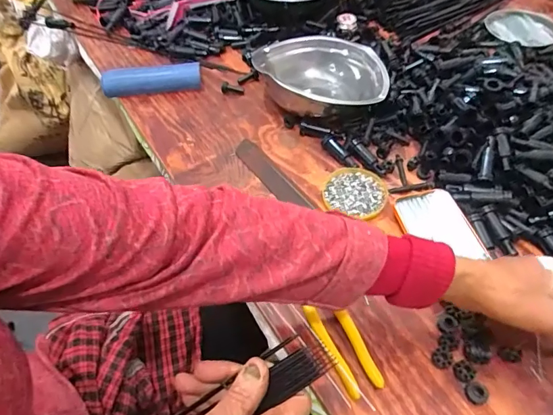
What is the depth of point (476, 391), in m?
0.397
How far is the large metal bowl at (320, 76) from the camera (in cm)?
68.0
